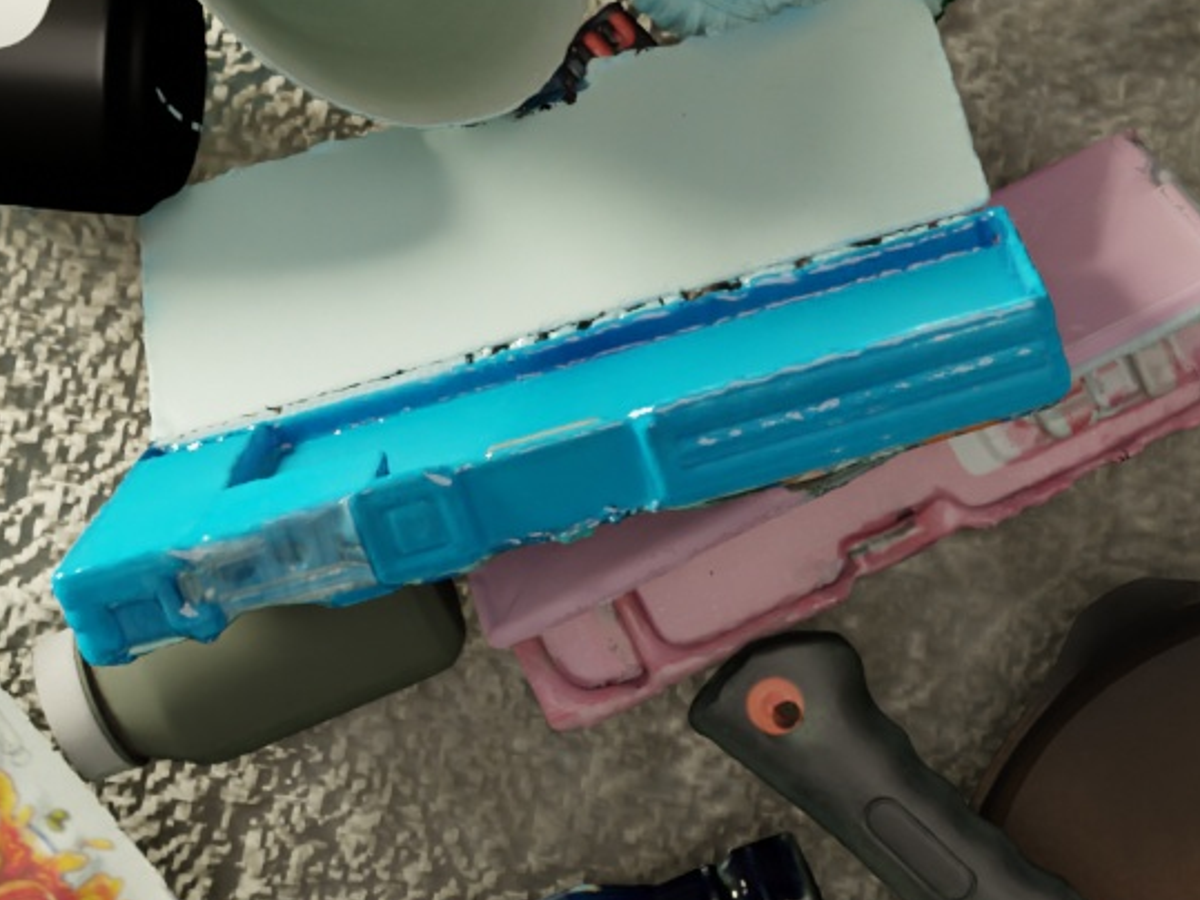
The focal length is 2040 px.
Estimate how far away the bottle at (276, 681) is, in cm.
57.4
